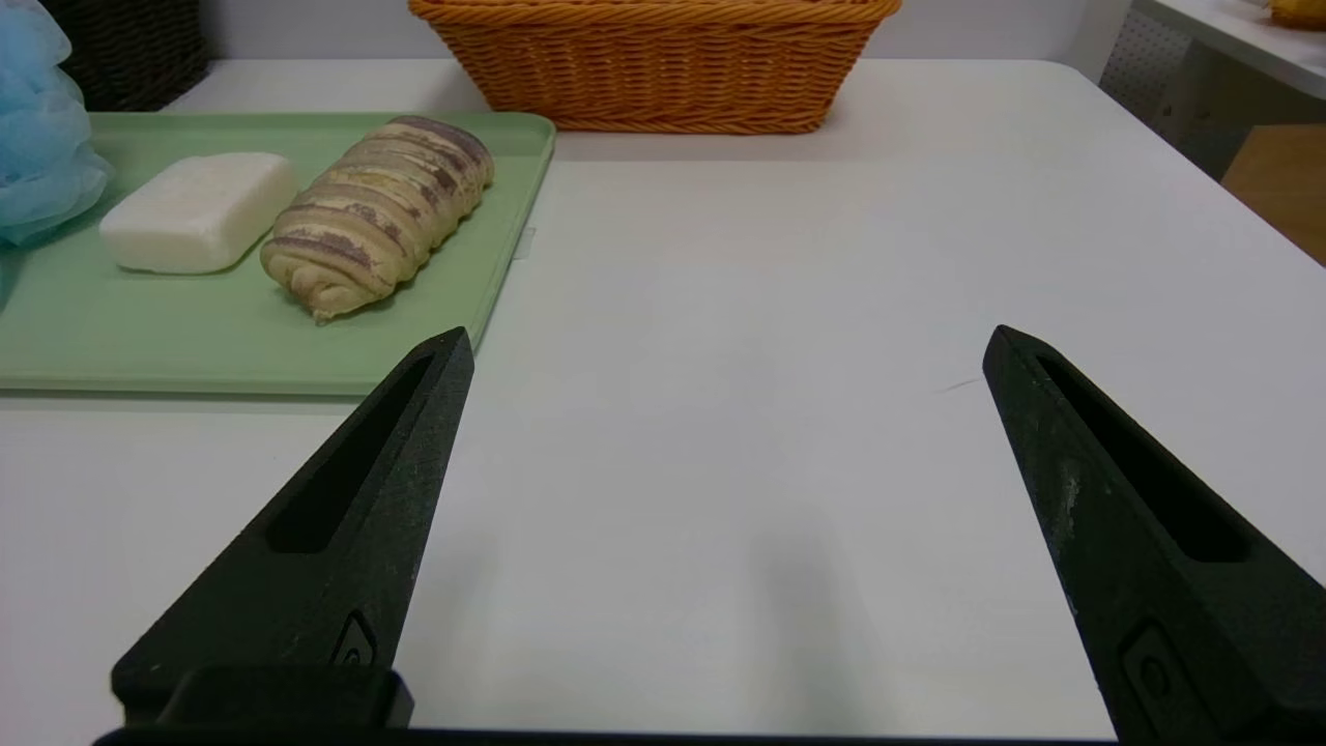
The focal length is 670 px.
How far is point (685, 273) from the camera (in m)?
0.331
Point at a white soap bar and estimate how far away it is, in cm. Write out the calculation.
Position in the image: (181, 229)
Endpoints: (128, 268), (281, 157)
Apparent size = √((281 − 128)² + (268 − 157)²) = 189 px
Physical size ≈ 9.2 cm
Depth = focal length × physical size ÷ apparent size = 670 × 9.2 ÷ 189 = 32.6 cm
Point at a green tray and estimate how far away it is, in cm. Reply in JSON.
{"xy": [108, 330], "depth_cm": 29.7}
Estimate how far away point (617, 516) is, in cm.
22.5
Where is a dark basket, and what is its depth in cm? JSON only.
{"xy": [136, 63], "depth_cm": 46.6}
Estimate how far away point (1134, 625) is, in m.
0.077
